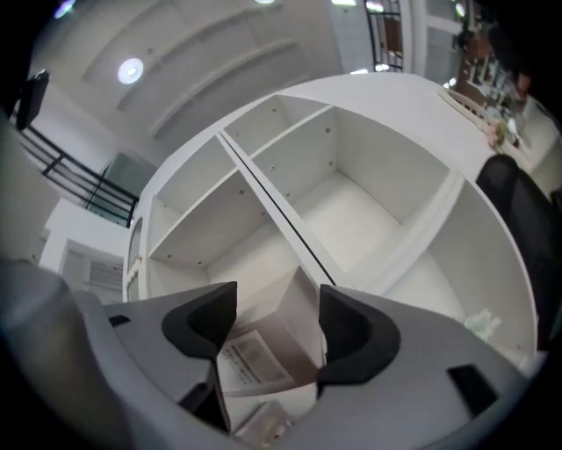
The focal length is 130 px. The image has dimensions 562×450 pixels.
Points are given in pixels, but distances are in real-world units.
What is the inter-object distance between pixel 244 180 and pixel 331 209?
29.0 centimetres

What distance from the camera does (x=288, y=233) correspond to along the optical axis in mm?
183

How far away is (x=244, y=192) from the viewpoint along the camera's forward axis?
13.36 inches

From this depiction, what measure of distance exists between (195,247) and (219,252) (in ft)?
0.356

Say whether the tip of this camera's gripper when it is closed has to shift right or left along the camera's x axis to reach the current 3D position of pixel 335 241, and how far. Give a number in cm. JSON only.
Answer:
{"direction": "right", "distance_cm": 17.5}

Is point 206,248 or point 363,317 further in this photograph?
point 206,248

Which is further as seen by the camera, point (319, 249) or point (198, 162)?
point (198, 162)

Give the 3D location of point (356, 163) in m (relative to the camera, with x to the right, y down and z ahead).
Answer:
(0.233, -0.183, 0.357)

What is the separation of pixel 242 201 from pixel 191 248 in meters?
0.235

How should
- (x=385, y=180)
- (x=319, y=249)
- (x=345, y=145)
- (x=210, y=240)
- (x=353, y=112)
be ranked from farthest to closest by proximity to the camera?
(x=210, y=240) > (x=345, y=145) > (x=385, y=180) > (x=353, y=112) > (x=319, y=249)

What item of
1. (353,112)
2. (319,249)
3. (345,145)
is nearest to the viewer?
(319,249)

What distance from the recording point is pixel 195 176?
51.6cm

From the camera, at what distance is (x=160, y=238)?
386 mm

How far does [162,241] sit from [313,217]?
46.8cm

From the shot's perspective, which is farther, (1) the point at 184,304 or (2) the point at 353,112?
(2) the point at 353,112

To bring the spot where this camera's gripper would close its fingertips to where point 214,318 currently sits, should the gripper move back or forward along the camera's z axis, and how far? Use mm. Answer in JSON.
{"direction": "back", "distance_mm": 46}

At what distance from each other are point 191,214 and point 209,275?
321mm

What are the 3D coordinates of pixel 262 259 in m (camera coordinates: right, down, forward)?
(-0.064, 0.126, 0.447)

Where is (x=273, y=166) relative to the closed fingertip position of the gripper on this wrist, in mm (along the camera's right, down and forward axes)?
(-11, -198, 216)

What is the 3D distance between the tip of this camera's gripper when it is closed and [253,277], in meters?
0.363

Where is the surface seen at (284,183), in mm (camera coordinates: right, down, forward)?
(11, -120, 387)

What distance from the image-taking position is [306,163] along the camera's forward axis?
14.49 inches

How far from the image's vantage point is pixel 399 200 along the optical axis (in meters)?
0.282

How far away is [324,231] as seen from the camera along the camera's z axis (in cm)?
41.0

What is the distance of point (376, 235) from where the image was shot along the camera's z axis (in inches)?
13.74

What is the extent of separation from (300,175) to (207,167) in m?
0.416

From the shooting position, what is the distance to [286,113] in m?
0.467
